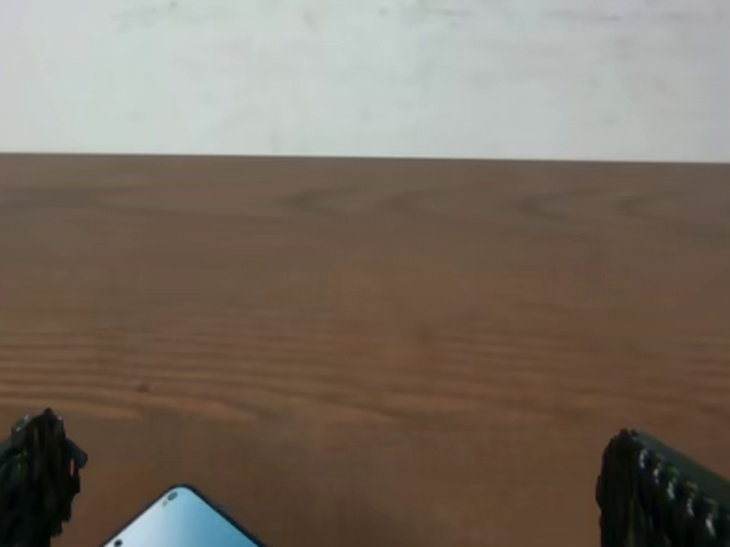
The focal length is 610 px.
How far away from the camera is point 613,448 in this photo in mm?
98

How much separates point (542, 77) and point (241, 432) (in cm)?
44.6

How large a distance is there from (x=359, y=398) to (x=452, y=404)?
5.1 cm

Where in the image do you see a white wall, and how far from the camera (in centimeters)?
[333, 25], 54.6 centimeters

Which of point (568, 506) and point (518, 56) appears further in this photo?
point (518, 56)

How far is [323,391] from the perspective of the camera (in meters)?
0.342

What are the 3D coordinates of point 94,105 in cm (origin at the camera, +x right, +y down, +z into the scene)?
(-26.7, -16.5, 57.7)

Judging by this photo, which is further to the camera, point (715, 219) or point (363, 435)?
point (715, 219)

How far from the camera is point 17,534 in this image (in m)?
0.083

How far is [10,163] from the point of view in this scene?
22.82 inches

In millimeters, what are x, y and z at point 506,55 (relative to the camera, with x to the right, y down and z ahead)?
(133, -206, 569)

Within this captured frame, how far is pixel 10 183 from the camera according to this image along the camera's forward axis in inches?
21.43

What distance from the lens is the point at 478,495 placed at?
29.0cm

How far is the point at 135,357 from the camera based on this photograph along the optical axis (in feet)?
1.170

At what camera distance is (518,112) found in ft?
1.971

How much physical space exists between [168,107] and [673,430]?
1.639 ft

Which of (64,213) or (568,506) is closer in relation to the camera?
(568,506)

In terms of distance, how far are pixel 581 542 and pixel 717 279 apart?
269 millimetres
